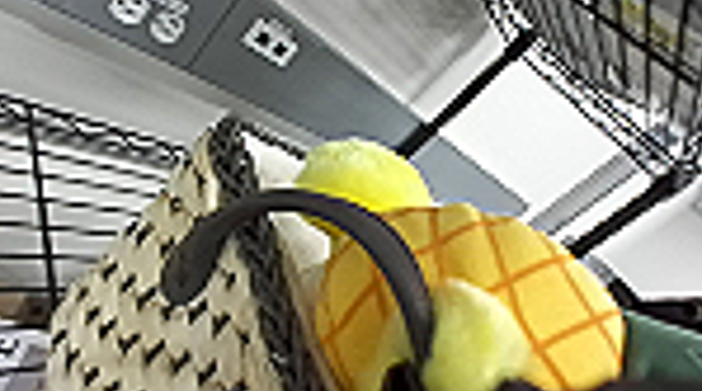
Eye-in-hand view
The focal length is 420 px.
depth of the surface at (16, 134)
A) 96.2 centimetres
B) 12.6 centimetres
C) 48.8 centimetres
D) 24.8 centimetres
C) 48.8 centimetres

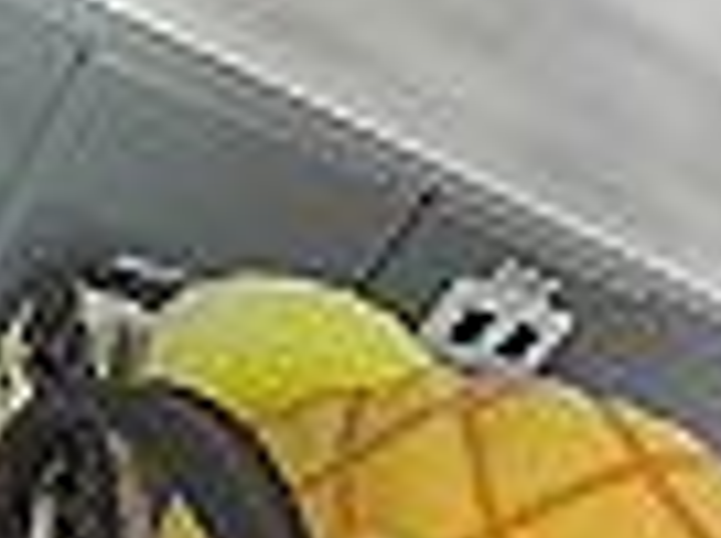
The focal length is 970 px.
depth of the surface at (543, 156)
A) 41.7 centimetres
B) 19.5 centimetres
A) 41.7 centimetres

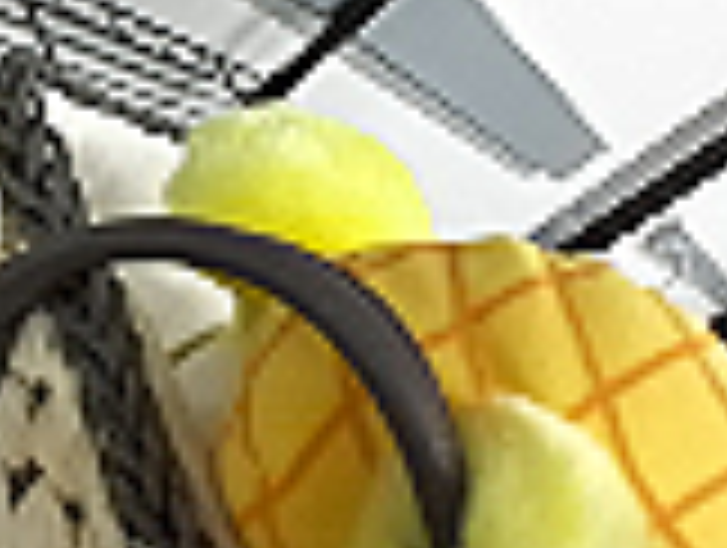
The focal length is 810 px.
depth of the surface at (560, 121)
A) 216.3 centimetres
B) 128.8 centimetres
B) 128.8 centimetres

